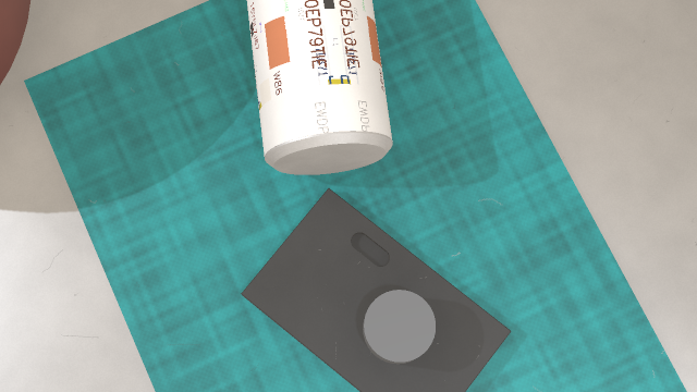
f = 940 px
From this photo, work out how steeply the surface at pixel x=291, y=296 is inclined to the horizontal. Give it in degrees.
0°
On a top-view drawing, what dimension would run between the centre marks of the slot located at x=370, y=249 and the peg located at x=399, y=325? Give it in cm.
4.4cm
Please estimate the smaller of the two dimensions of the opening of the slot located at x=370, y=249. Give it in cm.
1.0cm
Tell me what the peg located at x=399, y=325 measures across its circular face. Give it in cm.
3.6cm
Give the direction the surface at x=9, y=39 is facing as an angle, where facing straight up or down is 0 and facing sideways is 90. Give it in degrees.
89°
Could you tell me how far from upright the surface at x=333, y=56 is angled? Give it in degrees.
76°
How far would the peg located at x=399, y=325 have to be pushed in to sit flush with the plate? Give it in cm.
2.2cm
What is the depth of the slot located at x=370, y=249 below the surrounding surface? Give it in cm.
0.4cm
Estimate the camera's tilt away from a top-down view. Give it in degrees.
12°
